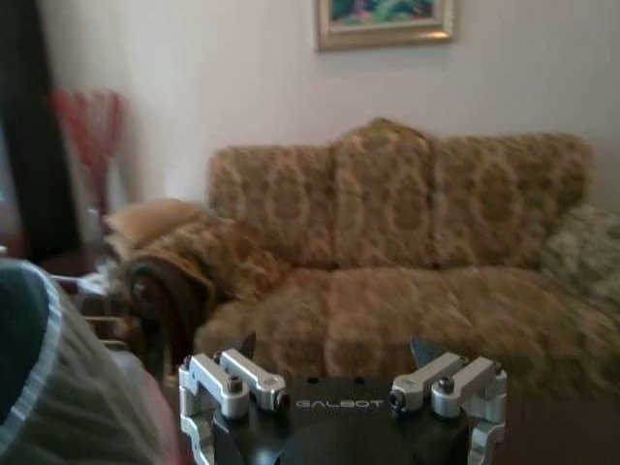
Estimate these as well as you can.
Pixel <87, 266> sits 1.81 m from the camera.
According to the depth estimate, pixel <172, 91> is 2.09 m from the camera.
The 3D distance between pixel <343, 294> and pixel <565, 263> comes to 1.04 m.
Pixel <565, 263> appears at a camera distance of 1.46 m.
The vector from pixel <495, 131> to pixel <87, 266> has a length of 2.48 m.
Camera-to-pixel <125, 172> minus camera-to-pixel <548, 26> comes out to 0.47 m.
